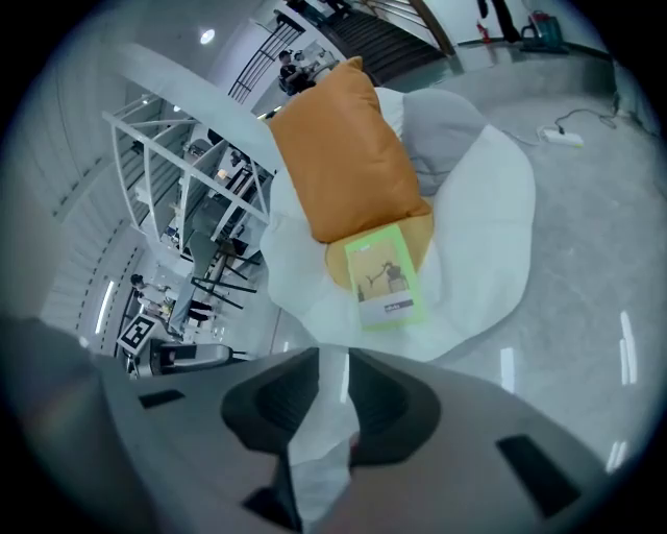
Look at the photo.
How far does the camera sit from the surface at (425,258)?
Approx. 13.5 inches.
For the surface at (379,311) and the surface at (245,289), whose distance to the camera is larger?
The surface at (245,289).
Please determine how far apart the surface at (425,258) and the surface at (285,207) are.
Approx. 20.4 inches.
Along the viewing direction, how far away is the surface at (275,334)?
Approx. 39.2 inches.
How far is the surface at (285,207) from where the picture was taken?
Approx. 22.6 inches.
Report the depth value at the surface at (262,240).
Approx. 23.5 inches.
